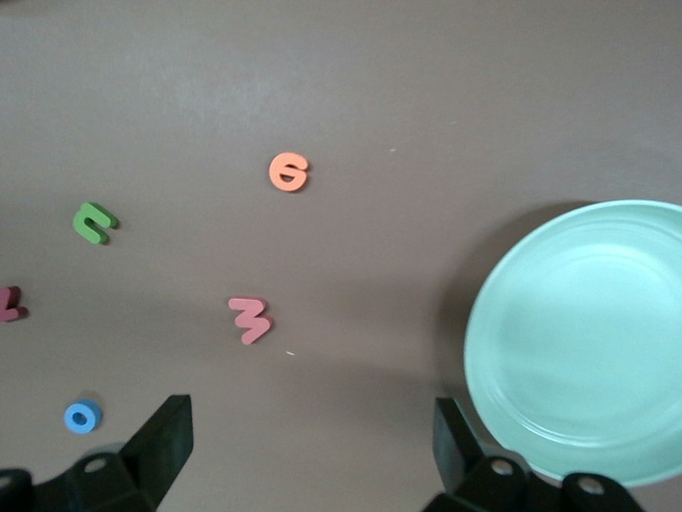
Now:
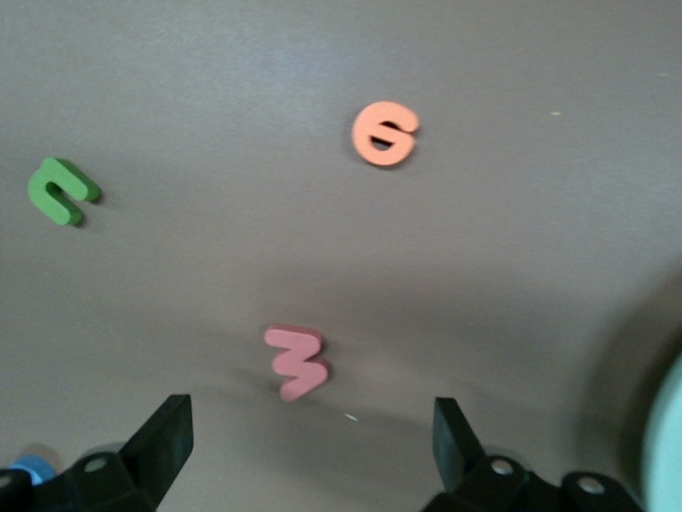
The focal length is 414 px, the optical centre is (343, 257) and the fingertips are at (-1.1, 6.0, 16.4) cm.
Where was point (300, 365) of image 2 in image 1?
[252, 320]
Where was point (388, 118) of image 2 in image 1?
[289, 162]
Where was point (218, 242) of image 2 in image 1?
[195, 247]
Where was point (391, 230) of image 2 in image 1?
[300, 230]
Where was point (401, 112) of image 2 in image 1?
[297, 158]
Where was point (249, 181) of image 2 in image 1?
[210, 207]
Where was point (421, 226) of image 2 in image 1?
[317, 226]
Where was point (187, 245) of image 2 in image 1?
[175, 251]
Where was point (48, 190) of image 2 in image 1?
[86, 223]
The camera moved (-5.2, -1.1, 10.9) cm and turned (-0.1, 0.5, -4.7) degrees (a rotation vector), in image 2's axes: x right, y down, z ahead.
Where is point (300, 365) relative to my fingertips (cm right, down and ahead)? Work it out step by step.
In image 1: (252, 320)
Lens distortion: small
Without the rotation = (252, 320) rotated by (0.1, -0.5, 4.7) degrees = (243, 312)
Parallax in x = 243 - 300 = -57 px
Pixels from centre = 243 - 343 = -100 px
Depth = (focal length · move right - pixels from centre · move ahead) / parallax = (414 · (-5.2) - (-100) · 10.9) / (-57) = (-2152.8 - (-1090)) / (-57) = -1062.8 / (-57) = 18.6 cm
Right of the camera = (x - centre x) · depth / focal length = (300 - 343) · 18.6 / 414 = -1.9 cm
Down from the camera = (y - centre y) · depth / focal length = (365 - 257) · 18.6 / 414 = 4.9 cm
Offset = (right, down, depth) - fingertips = (-1.9, 4.9, 18.6) - (-1.1, 6.0, 16.4) = (-0.8, -1.1, 2.2) cm
Is that point where the fingertips would close? no
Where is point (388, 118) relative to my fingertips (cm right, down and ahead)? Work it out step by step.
In image 1: (289, 162)
Lens distortion: small
Without the rotation = (289, 162) rotated by (0.1, -0.5, 4.7) degrees = (293, 157)
Parallax in x = 293 - 388 = -95 px
Pixels from centre = 293 - 343 = -50 px
Depth = (focal length · move right - pixels from centre · move ahead) / parallax = (414 · (-5.2) - (-50) · 10.9) / (-95) = (-2152.8 - (-545)) / (-95) = -1607.8 / (-95) = 16.9 cm
Right of the camera = (x - centre x) · depth / focal length = (388 - 343) · 16.9 / 414 = 1.8 cm
Down from the camera = (y - centre y) · depth / focal length = (118 - 257) · 16.9 / 414 = -5.7 cm
Offset = (right, down, depth) - fingertips = (1.8, -5.7, 16.9) - (-1.1, 6.0, 16.4) = (2.9, -11.7, 0.5) cm
Is that point where the fingertips would close? no
